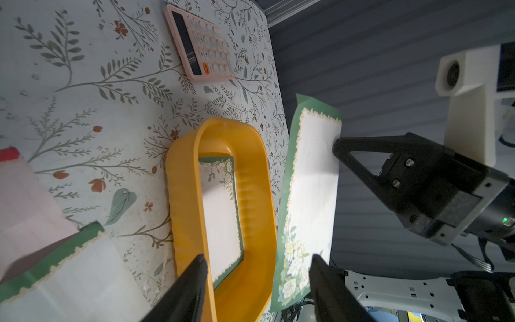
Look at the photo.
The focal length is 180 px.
The three-part move needed to put the fingertips on the pink calculator is 8.4 cm left, 11.0 cm up and 25.4 cm forward.
